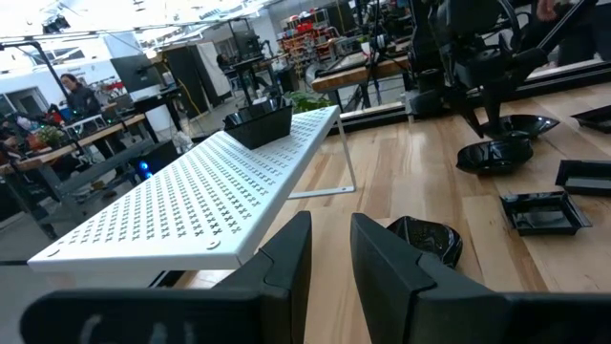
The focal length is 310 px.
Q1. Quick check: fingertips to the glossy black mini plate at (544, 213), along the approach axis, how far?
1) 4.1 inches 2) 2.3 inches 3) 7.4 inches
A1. 3) 7.4 inches

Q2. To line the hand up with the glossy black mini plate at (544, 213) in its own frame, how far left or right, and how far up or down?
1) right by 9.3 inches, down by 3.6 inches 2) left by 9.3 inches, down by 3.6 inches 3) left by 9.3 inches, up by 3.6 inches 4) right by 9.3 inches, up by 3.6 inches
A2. 1) right by 9.3 inches, down by 3.6 inches

